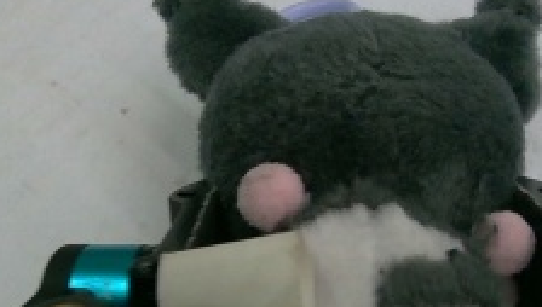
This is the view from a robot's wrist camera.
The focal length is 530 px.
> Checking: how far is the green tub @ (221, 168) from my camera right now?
green tub not found
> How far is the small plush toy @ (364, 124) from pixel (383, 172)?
~0.7 cm
